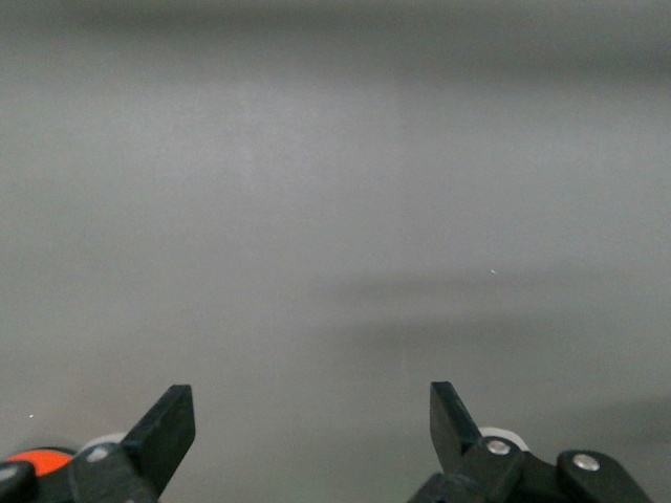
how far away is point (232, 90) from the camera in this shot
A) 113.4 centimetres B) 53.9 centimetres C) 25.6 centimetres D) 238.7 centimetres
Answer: B)
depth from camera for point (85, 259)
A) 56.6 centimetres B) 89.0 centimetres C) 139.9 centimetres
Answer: A)
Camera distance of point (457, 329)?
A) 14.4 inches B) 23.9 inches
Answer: B)
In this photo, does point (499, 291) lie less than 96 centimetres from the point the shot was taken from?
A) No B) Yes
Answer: B)
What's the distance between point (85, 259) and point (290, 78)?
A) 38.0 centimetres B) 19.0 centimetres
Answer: A)
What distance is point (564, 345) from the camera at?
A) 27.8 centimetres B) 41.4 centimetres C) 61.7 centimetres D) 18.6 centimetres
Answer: C)
